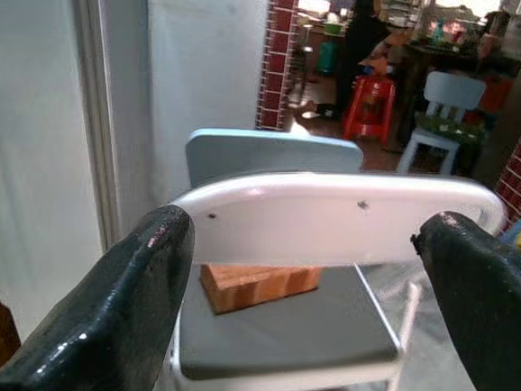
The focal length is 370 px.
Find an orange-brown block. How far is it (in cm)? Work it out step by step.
Location: (256, 282)
Edge pixels: (203, 288), (309, 291)
Size in the image = √((309 − 203)² + (291 − 288)²) = 106 px
True size ≈ 19.8 cm
Distance = focal length × true size ÷ size in the image = 370 × 19.8 ÷ 106 = 69.1 cm
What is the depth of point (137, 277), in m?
0.067
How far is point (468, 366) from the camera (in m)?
0.080
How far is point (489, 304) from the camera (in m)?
0.071
